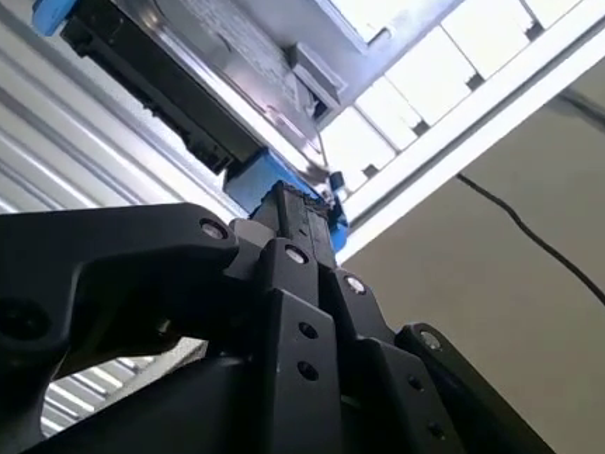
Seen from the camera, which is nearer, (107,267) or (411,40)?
(107,267)

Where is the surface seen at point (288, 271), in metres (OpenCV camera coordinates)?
(-0.003, 0.009, 0.108)

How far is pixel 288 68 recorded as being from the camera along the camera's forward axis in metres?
0.28

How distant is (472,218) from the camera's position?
0.70 meters

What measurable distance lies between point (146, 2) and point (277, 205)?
0.244ft

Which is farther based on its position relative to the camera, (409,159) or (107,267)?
(409,159)

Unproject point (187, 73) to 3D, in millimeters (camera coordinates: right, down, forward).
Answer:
(-34, -45, 163)

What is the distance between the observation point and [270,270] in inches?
4.14

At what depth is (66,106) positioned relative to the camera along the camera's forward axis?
318 millimetres

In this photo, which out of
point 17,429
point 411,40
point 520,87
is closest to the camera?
point 17,429

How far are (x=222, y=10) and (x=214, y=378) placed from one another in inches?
7.95

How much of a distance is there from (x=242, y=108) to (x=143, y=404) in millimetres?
118

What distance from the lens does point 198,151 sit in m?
0.17

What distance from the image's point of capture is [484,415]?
9.7cm

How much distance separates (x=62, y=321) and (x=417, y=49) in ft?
0.94

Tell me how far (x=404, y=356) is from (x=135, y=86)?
11.5 centimetres

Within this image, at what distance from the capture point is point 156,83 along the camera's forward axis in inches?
6.43

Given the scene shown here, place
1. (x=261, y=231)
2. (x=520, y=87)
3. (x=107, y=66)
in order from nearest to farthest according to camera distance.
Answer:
1. (x=261, y=231)
2. (x=107, y=66)
3. (x=520, y=87)

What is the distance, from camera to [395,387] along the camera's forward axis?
0.09 meters

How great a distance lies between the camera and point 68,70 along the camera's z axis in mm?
308

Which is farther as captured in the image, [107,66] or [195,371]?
[107,66]

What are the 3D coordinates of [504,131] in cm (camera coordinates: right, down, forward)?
(12.2, -5.8, 34.3)

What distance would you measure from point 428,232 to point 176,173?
1.415ft
